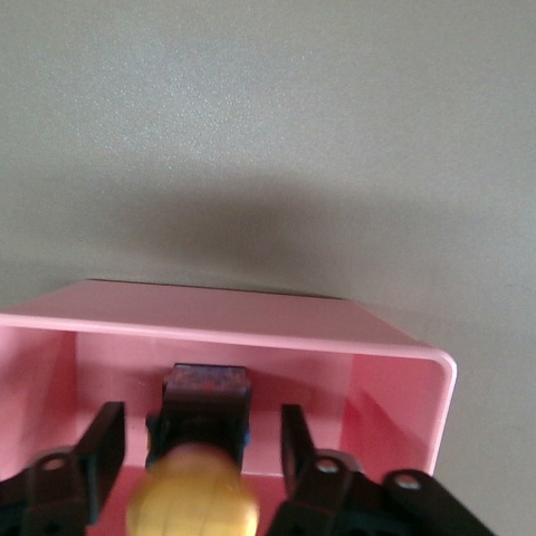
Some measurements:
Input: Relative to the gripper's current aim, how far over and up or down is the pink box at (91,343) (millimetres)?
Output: 53 left and 23 up
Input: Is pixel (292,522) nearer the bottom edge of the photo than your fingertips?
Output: yes
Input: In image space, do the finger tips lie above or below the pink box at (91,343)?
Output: below
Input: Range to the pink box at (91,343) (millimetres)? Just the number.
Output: 194
